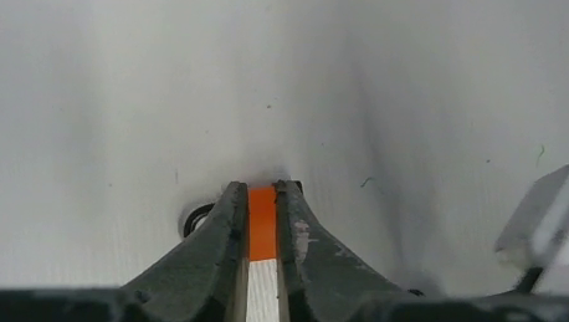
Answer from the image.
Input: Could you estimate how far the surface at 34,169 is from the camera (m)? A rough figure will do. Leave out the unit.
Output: 0.30
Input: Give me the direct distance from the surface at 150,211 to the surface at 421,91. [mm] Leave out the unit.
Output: 196
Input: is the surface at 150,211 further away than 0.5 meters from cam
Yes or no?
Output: No
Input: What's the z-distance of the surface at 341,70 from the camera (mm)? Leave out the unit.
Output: 353
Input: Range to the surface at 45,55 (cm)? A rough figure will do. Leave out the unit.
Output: 31
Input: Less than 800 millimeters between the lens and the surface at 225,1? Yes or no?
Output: Yes
